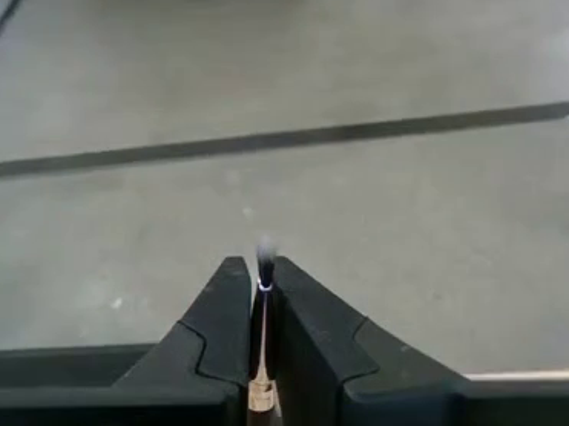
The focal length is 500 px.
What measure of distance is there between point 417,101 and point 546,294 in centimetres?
71.4

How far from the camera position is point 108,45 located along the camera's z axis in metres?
2.010

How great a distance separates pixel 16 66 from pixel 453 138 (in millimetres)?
1736

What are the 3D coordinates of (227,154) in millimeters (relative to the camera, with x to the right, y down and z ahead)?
(-183, -186, 1557)

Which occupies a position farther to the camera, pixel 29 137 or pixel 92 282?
pixel 29 137

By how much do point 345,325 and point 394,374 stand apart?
0.014 m

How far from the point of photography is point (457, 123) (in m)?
1.574

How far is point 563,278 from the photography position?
4.041ft

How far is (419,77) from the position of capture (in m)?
1.725

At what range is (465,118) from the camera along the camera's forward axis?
158.6 centimetres

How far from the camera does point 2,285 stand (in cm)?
129.3

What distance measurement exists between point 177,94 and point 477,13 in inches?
45.70

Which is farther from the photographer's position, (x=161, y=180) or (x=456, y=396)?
(x=161, y=180)

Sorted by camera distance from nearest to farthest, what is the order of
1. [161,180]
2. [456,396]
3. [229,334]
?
1. [456,396]
2. [229,334]
3. [161,180]

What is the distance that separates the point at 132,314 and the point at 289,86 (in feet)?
3.137

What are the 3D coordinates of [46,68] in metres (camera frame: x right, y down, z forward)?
(-0.989, -0.604, 1.946)

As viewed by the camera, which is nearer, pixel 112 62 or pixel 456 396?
pixel 456 396

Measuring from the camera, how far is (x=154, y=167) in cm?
153.9

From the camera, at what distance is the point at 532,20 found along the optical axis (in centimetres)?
188.4

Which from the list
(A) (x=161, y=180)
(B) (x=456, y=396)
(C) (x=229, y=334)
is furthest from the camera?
(A) (x=161, y=180)

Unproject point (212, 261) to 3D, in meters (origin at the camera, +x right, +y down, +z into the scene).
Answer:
(-0.194, 0.126, 1.311)

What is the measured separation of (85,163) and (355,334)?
1.657m

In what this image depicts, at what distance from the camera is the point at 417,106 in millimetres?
1637
